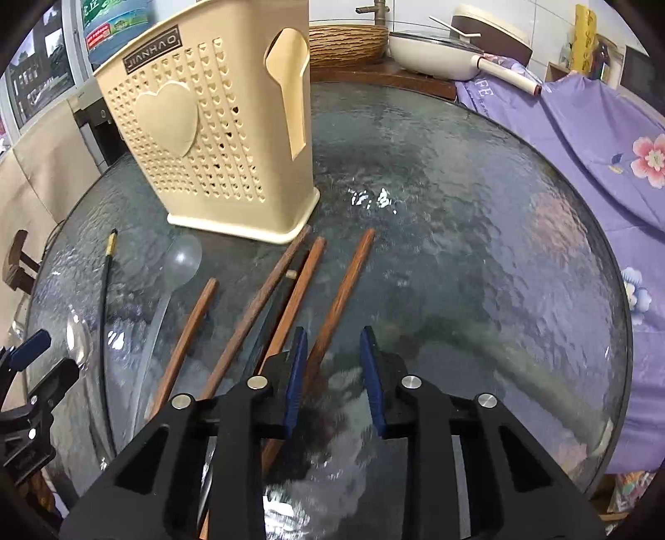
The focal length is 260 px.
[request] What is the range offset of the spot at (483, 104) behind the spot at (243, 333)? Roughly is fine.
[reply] 13 in.
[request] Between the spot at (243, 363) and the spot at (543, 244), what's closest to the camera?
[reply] The spot at (243, 363).
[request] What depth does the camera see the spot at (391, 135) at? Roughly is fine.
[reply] 11 in.
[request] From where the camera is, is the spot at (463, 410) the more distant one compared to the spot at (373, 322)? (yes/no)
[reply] No.
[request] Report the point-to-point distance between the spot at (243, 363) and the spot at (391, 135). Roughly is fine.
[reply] 11 in.
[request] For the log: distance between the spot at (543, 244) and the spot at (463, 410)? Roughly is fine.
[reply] 7 in.
